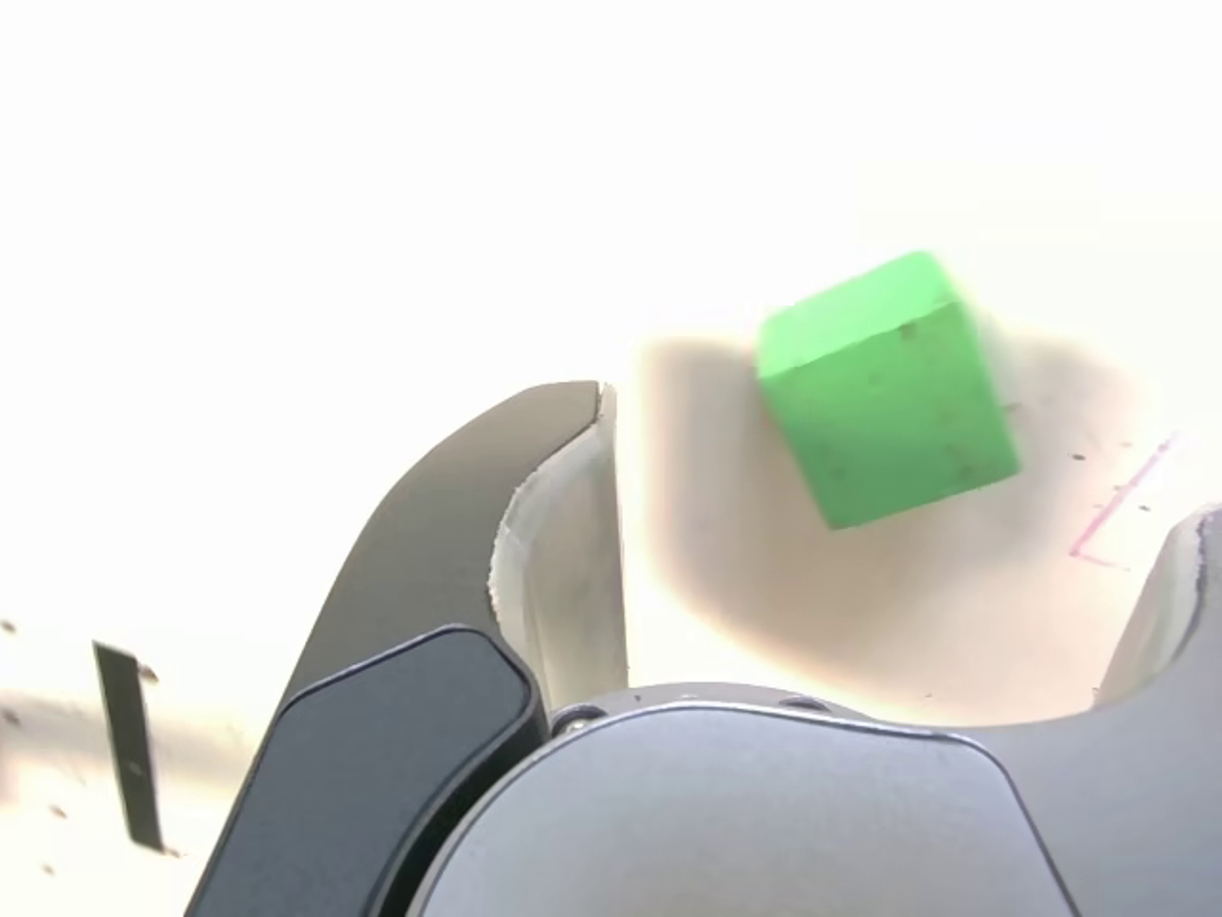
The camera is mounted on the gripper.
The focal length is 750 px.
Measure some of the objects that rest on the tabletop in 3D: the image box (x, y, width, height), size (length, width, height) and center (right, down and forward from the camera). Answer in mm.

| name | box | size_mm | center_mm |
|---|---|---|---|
| green cube | [756, 252, 262, 275] | [43, 40, 36] | [59, -17, 164] |

